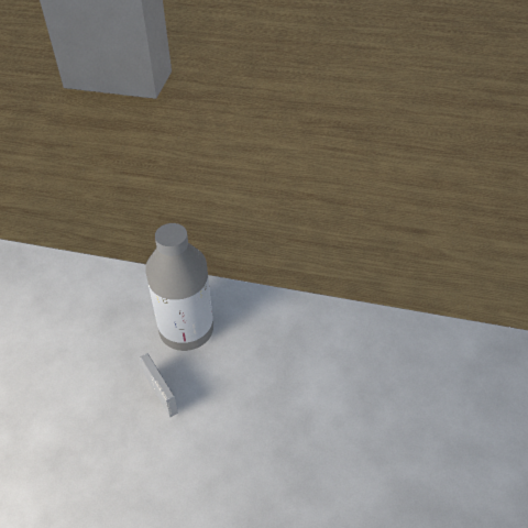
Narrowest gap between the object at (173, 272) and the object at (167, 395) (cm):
3.3 centimetres
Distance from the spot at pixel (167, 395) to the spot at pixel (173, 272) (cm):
11.8 centimetres
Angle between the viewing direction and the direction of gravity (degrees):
41 deg
